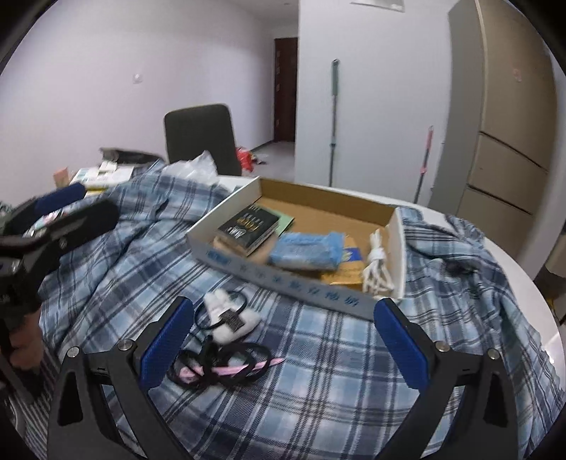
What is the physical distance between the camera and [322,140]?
49.68 inches

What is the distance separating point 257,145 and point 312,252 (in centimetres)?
365.5

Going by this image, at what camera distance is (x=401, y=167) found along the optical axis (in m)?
1.16

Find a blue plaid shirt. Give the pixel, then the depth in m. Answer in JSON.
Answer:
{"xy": [336, 372], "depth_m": 0.154}

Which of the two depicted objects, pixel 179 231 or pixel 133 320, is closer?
pixel 133 320

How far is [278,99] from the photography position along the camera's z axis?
3492mm

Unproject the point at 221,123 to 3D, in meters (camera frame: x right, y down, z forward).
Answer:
(-0.294, -0.558, 0.943)

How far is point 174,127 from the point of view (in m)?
0.87

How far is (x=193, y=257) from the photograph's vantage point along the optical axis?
26.5 centimetres

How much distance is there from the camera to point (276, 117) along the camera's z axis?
12.174ft

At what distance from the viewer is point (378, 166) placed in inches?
47.94

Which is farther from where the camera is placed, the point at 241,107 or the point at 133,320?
the point at 241,107

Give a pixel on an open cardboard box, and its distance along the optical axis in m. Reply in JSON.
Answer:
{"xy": [283, 280], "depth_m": 0.205}

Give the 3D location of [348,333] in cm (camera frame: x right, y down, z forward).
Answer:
(6.3, 9.2, 18.5)

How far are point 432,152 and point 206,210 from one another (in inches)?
52.60

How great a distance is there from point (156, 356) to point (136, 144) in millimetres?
1929

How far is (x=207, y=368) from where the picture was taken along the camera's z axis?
5.48 inches

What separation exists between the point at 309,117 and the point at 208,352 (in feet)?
4.48

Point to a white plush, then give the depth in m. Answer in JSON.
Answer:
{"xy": [249, 320], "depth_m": 0.175}

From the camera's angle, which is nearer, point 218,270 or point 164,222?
point 218,270
